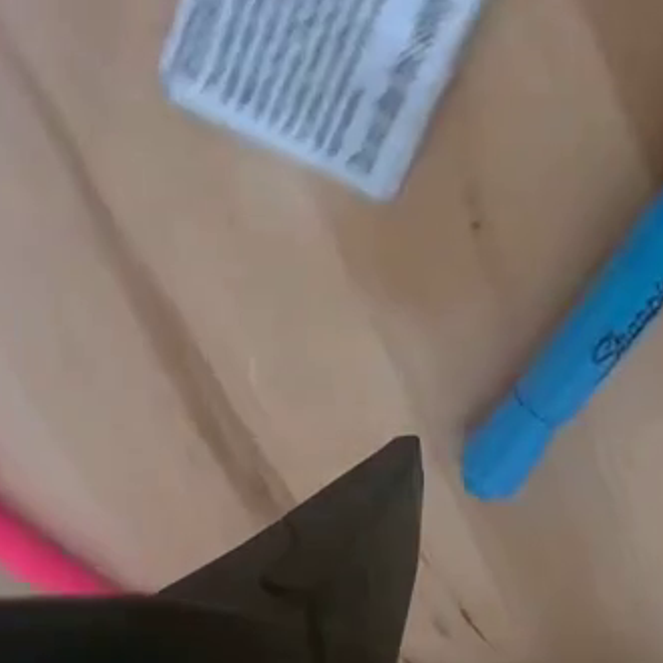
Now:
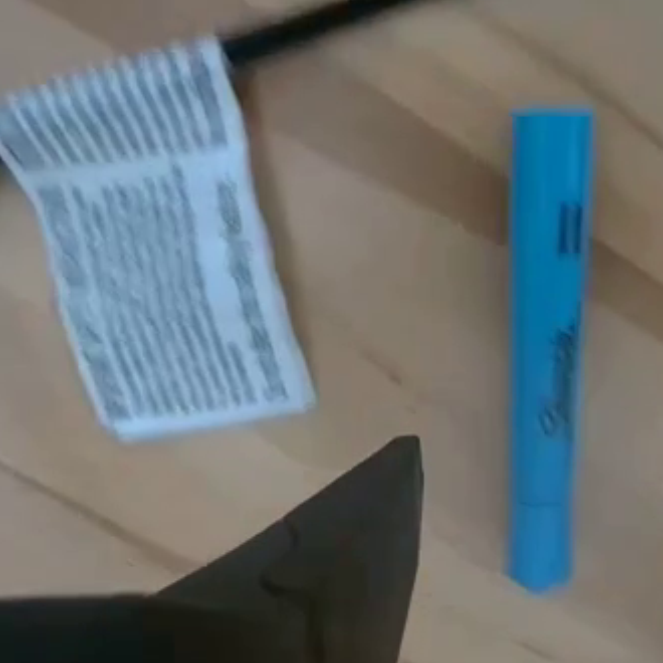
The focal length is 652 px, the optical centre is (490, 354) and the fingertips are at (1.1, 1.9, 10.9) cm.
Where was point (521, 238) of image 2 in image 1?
out of view
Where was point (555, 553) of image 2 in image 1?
[517, 469]
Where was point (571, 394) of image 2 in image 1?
[630, 340]
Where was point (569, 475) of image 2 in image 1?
[577, 407]
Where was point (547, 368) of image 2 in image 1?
[635, 306]
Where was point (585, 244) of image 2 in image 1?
out of view
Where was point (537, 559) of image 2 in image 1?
[499, 467]
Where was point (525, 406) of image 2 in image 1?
[586, 322]
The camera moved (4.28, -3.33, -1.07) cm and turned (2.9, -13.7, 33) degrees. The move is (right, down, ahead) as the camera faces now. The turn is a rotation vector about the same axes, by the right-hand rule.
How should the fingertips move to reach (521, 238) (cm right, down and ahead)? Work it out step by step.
Match in image 1: out of view, so can't triangulate
Depth by eye ≈ 14.5 cm
Right of the camera = (x - centre x) * depth / focal length = (521 - 490) * 14.5 / 652 = 0.7 cm
Down from the camera = (y - centre y) * depth / focal length = (238 - 354) * 14.5 / 652 = -2.6 cm
Offset = (right, down, depth) - fingertips = (0.7, -2.6, 14.5) - (1.1, 1.9, 10.9) = (-0.4, -4.5, 3.6) cm
Would closing now pinch that exact spot? no
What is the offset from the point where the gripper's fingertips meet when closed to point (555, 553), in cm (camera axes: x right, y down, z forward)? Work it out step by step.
Match in image 1: (517, 469)
Lens distortion: small
With the camera's turn undone = (517, 469) rotated by (-2.9, 13.7, -33) degrees = (743, 427)
Disparity in x = 743 - 555 = 188 px
Pixels from centre = 743 - 490 = 253 px
Depth = (focal length * move right - pixels from centre * move ahead) / disparity = (652 * 4.28 - 253 * (-1.07)) / 188 = (2790.56 - (-270.71)) / 188 = 3061.27 / 188 = 16.3 cm
Right of the camera = (x - centre x) * depth / focal length = (555 - 490) * 16.3 / 652 = 1.6 cm
Down from the camera = (y - centre y) * depth / focal length = (553 - 354) * 16.3 / 652 = 5.0 cm
Offset = (right, down, depth) - fingertips = (1.6, 5.0, 16.3) - (1.1, 1.9, 10.9) = (0.5, 3.1, 5.4) cm
Would closing now pinch that exact spot? no
